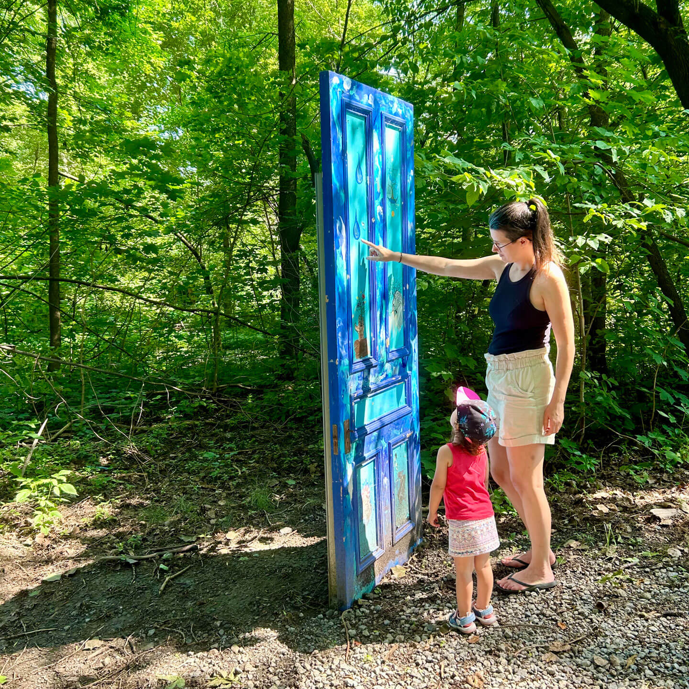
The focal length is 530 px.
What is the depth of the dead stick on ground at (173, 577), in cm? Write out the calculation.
Opposite edges: (158, 594), (190, 565)
Real size ≈ 25.9 cm
Size in pixels = √((190 - 158)² + (594 - 565)²) = 43 px
Depth = focal length × real size / size in pixels = 530 × 25.9 / 43 = 319.2 cm
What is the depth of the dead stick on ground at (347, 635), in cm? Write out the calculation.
Opposite edges: (342, 612), (347, 659)
Real size ≈ 22.6 cm
Size in pixels = √((347 - 342)² + (659 - 612)²) = 47 px
Depth = focal length × real size / size in pixels = 530 × 22.6 / 47 = 254.9 cm
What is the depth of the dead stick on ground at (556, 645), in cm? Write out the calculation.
Opposite edges: (514, 653), (597, 629)
Real size ≈ 39.0 cm
Size in pixels = √((597 - 514)² + (653 - 629)²) = 86 px
Depth = focal length × real size / size in pixels = 530 × 39.0 / 86 = 240.3 cm
